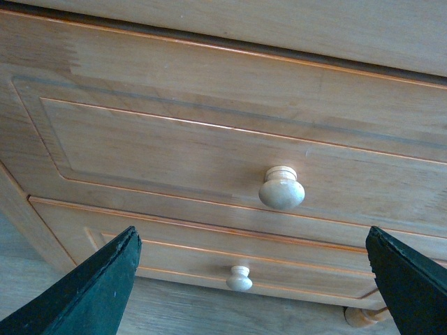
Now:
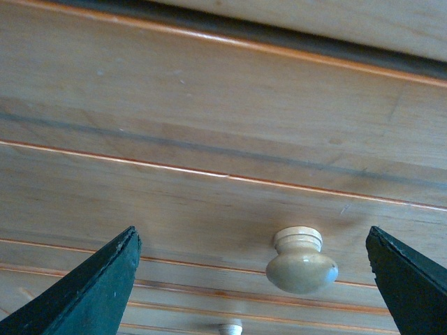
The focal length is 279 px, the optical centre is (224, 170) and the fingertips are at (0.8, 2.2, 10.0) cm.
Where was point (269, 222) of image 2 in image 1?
[260, 162]
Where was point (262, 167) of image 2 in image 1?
[253, 121]
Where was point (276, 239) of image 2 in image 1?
[266, 175]
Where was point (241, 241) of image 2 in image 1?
[244, 179]
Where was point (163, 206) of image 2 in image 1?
[193, 150]
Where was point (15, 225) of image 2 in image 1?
[96, 169]
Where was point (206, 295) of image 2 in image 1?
[220, 232]
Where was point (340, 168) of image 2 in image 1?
[299, 121]
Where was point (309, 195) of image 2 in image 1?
[284, 141]
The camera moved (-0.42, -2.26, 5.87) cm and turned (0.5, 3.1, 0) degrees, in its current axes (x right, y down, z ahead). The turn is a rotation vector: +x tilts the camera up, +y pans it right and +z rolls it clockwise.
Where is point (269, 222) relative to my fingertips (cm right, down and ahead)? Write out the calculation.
In image 1: (260, 162)
Lens distortion: small
With the camera's turn undone = (260, 162) rotated by (-0.5, -3.1, 0) degrees = (245, 164)
Parallax in y = 164 - 222 = -58 px
Pixels from centre = 164 - 170 = -6 px
Depth = (focal length * move down - pixels from centre * move ahead) / parallax = (279 * (-2.26) - (-6) * 5.87) / (-58) = (-630.54 - (-35.22)) / (-58) = -595.32 / (-58) = 10.3 cm
Right of the camera = (x - centre x) * depth / focal length = (269 - 224) * 10.3 / 279 = 1.7 cm
Down from the camera = (y - centre y) * depth / focal length = (222 - 170) * 10.3 / 279 = 1.9 cm
Offset = (right, down, depth) - fingertips = (1.7, 1.9, 10.3) - (0.8, 2.2, 10.0) = (0.9, -0.3, 0.3) cm
Between the fingers? yes
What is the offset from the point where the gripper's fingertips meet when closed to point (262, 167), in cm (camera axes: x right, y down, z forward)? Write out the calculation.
In image 1: (253, 121)
Lens distortion: small
With the camera's turn undone = (253, 121) rotated by (-0.5, -3.1, 0) degrees = (238, 124)
Parallax in y = 124 - 167 = -43 px
Pixels from centre = 124 - 170 = -46 px
Depth = (focal length * move down - pixels from centre * move ahead) / parallax = (279 * (-2.26) - (-46) * 5.87) / (-43) = (-630.54 - (-270.02)) / (-43) = -360.52 / (-43) = 8.4 cm
Right of the camera = (x - centre x) * depth / focal length = (262 - 224) * 8.4 / 279 = 1.1 cm
Down from the camera = (y - centre y) * depth / focal length = (167 - 170) * 8.4 / 279 = -0.1 cm
Offset = (right, down, depth) - fingertips = (1.1, -0.1, 8.4) - (0.8, 2.2, 10.0) = (0.3, -2.3, -1.6) cm
Between the fingers? no
